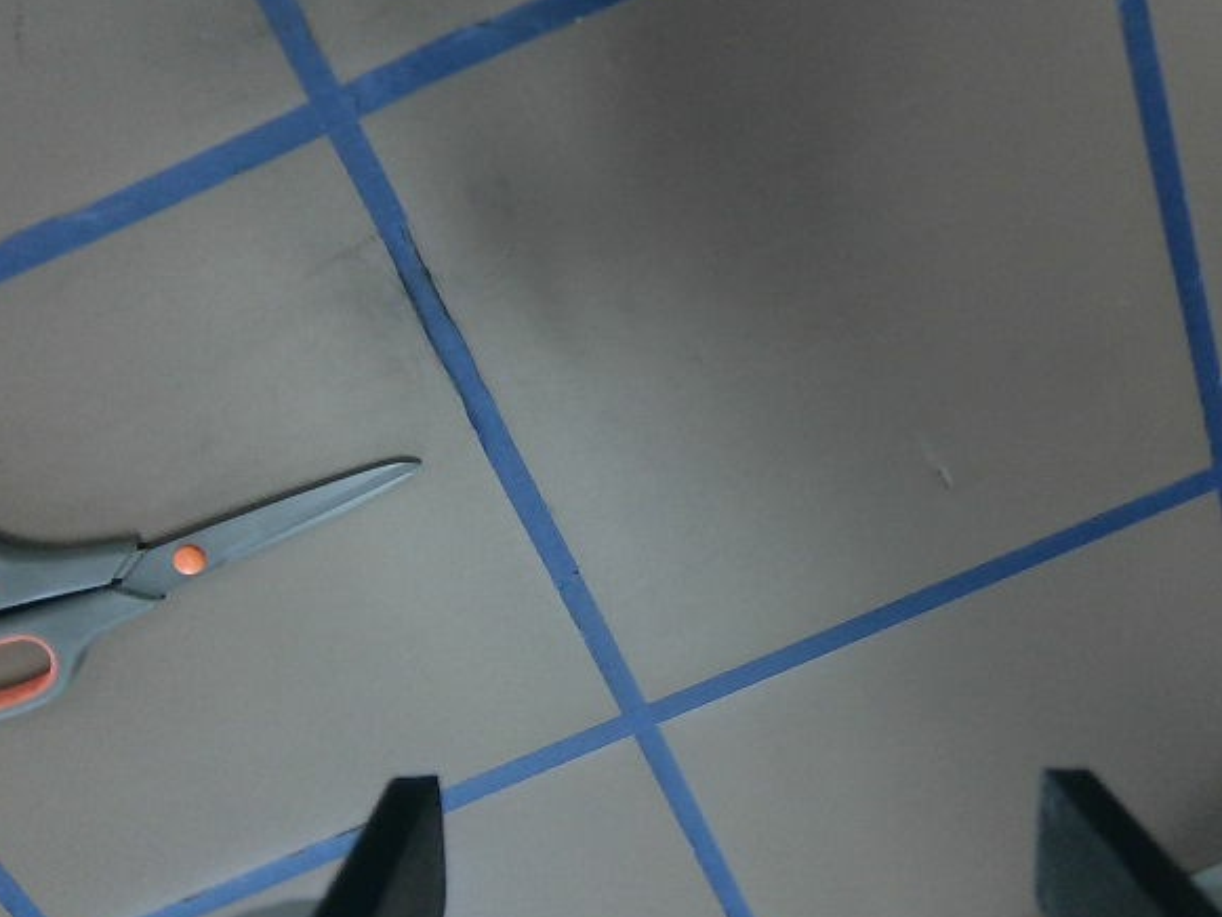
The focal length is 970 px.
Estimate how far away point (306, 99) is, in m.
0.286
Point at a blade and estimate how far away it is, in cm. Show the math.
Position in the image: (228, 539)
Opposite edges: (123, 586), (394, 461)
Span in the image = √((394 - 123)² + (586 - 461)²) = 298 px
Physical span ≈ 9.9 cm
Distance from the camera = focal length · physical span / span in the image = 970 · 9.9 / 298 = 32.2 cm
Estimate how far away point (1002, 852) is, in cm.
41.5
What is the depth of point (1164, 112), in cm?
31.7
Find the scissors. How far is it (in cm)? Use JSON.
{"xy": [51, 600], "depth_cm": 32.0}
